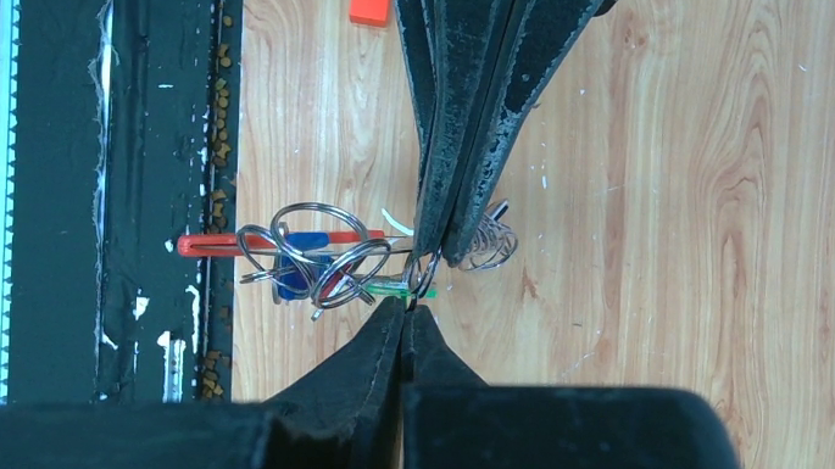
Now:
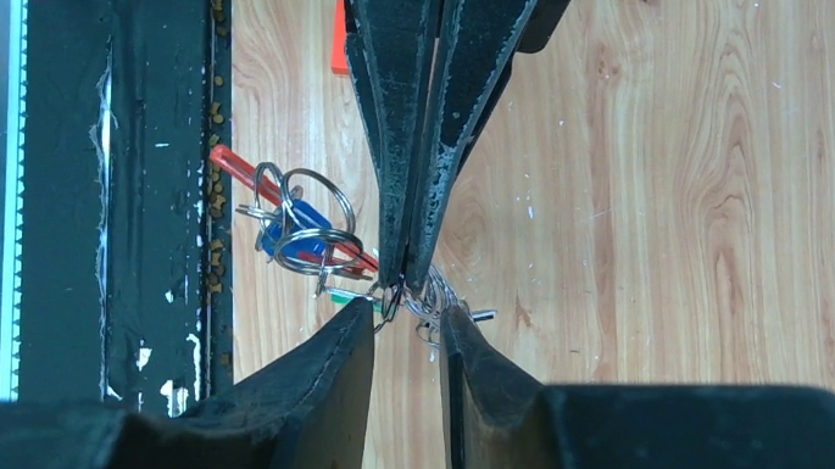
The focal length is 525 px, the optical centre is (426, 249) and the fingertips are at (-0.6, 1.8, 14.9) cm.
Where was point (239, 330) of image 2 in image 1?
[240, 285]
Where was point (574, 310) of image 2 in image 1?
[580, 283]
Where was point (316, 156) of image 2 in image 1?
[328, 109]
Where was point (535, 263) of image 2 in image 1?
[545, 234]
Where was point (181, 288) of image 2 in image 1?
[181, 237]
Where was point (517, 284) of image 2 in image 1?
[525, 254]
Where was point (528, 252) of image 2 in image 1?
[539, 223]
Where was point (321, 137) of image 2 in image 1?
[334, 89]
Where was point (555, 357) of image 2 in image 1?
[557, 329]
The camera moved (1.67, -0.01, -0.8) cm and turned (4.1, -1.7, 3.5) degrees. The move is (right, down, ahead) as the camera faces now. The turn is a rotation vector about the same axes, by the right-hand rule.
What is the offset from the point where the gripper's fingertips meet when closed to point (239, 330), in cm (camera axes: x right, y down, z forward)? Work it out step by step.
In image 1: (240, 285)
Lens distortion: small
Without the rotation = (240, 285) rotated by (-4.1, 1.7, -3.5) degrees = (260, 333)
Parallax in x = 260 - 239 = 21 px
Pixels from centre = 260 - 426 = -166 px
Depth = (focal length * move right - pixels from centre * move ahead) / parallax = (525 * 1.67 - (-166) * (-0.8)) / 21 = (876.75 - 132.8) / 21 = 743.95 / 21 = 35.4 cm
Right of the camera = (x - centre x) * depth / focal length = (239 - 426) * 35.4 / 525 = -12.6 cm
Down from the camera = (y - centre y) * depth / focal length = (330 - 249) * 35.4 / 525 = 5.5 cm
Offset = (right, down, depth) - fingertips = (-12.6, 5.5, 35.4) - (-0.6, 1.8, 14.9) = (-12.0, 3.7, 20.5) cm
Between the fingers? no
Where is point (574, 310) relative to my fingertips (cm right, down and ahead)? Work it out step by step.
In image 1: (580, 283)
Lens distortion: small
Without the rotation = (580, 283) rotated by (-4.1, 1.7, -3.5) degrees = (601, 311)
Parallax in x = 601 - 574 = 27 px
Pixels from centre = 601 - 426 = 175 px
Depth = (focal length * move right - pixels from centre * move ahead) / parallax = (525 * 1.67 - 175 * (-0.8)) / 27 = (876.75 - (-140)) / 27 = 1016.75 / 27 = 37.7 cm
Right of the camera = (x - centre x) * depth / focal length = (574 - 426) * 37.7 / 525 = 10.6 cm
Down from the camera = (y - centre y) * depth / focal length = (310 - 249) * 37.7 / 525 = 4.4 cm
Offset = (right, down, depth) - fingertips = (10.6, 4.4, 37.7) - (-0.6, 1.8, 14.9) = (11.2, 2.6, 22.8) cm
Between the fingers? no
